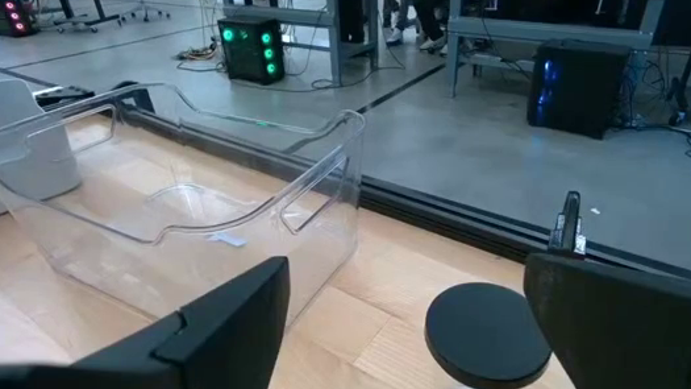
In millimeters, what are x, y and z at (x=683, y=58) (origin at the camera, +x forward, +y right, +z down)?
(2628, 2190, -879)

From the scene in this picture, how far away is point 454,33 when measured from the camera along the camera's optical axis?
9.455 ft

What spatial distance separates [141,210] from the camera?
0.433 meters

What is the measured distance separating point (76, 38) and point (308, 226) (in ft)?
19.064

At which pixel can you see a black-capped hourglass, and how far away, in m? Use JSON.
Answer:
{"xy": [487, 343], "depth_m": 0.147}

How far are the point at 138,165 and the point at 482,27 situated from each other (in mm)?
2726

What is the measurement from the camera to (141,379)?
52 mm

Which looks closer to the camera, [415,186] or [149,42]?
[415,186]

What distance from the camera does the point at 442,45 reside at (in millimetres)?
4250

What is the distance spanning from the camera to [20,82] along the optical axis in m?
0.550

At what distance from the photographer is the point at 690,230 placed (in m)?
1.657

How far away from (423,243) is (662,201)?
2035 mm

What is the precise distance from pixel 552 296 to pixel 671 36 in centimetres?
318.7

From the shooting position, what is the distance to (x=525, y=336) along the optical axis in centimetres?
14.8

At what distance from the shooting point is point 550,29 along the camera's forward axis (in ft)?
8.247

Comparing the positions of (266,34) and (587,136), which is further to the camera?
(266,34)

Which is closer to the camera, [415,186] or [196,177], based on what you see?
[196,177]

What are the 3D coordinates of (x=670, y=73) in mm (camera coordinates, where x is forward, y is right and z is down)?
(2660, 2126, -794)
